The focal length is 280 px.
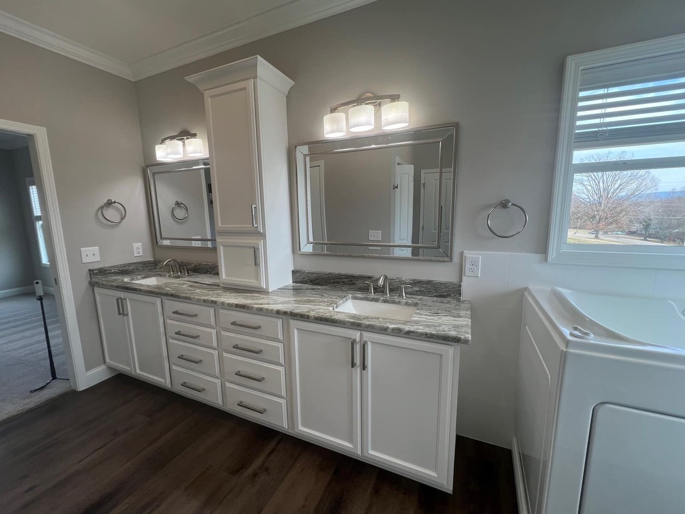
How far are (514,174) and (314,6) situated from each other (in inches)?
64.4

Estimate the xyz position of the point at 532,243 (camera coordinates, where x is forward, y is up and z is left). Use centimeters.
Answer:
(151, 8, -104)

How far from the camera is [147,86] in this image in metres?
2.58

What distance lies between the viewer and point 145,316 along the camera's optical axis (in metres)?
2.11

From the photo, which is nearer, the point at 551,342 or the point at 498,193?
the point at 551,342

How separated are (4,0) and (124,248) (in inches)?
68.9

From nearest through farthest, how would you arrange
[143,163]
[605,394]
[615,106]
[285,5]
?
[605,394] < [615,106] < [285,5] < [143,163]

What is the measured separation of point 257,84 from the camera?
1.69 meters

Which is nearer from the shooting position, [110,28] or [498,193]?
[498,193]

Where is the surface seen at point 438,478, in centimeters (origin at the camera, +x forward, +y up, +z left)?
(133, -106, -46)

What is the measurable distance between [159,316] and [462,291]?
2118 mm

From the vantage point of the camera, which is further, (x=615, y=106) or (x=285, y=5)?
(x=285, y=5)

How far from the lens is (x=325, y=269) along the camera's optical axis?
2.06 metres

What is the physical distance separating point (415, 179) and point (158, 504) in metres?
2.22

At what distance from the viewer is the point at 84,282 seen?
2336 mm

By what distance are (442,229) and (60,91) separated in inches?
120

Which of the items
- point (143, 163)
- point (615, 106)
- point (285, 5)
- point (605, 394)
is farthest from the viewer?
point (143, 163)

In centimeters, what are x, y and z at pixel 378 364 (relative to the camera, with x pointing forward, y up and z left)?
(138, -54, -18)

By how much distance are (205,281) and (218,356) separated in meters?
0.69

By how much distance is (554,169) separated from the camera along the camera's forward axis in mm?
1423

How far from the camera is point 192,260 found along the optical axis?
2645 millimetres

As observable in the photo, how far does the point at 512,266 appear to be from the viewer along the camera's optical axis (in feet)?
5.11

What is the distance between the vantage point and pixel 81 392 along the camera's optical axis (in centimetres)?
230
